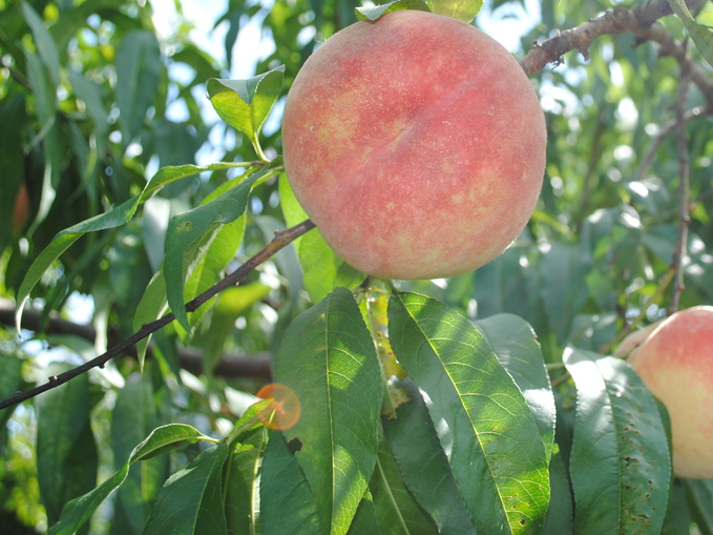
For this image, is the green leaf near [106, 224] less than 14 cm away from the camera?
No
Find the distance between the brown branch near [161, 321] and the camera. I need it in centimetres.
Approx. 29.3 cm
Tell me how far it is between the brown branch near [161, 321] and the surface at [292, 385]. I need it in centimetres.
Approx. 4.6 cm
